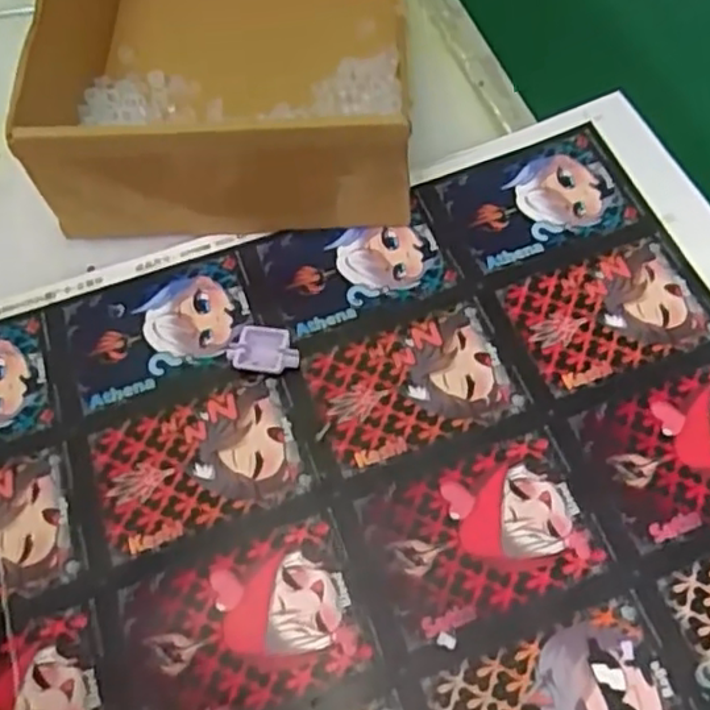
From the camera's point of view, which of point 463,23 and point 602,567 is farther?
point 463,23

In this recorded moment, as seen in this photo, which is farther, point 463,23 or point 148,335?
point 463,23

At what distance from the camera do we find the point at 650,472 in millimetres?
308

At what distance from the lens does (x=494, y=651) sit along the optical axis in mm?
283

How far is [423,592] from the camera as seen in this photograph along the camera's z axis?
292 millimetres

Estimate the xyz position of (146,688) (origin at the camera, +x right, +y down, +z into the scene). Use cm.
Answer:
(-7.2, 11.5, 28.2)

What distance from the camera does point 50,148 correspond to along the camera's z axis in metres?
0.325

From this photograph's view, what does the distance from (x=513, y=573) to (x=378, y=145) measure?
0.176m

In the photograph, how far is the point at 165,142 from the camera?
321mm

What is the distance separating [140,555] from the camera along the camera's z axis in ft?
0.998

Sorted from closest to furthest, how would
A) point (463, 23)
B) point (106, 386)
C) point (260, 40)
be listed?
point (106, 386)
point (463, 23)
point (260, 40)

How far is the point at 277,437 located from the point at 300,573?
0.056m

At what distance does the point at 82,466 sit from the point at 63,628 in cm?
6.2

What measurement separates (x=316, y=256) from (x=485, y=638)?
18.1 centimetres

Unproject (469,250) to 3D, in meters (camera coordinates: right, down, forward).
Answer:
(0.053, -0.049, 0.364)

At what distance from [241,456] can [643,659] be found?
164 millimetres

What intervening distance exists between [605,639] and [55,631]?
0.641 ft

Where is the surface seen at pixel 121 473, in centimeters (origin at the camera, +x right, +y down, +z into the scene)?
(-9.3, 4.7, 32.0)

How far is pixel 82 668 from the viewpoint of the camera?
28.5cm

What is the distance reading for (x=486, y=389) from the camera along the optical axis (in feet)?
1.074

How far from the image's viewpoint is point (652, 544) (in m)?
0.297

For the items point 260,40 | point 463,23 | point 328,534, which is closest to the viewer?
point 328,534

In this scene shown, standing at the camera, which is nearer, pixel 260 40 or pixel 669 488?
pixel 669 488
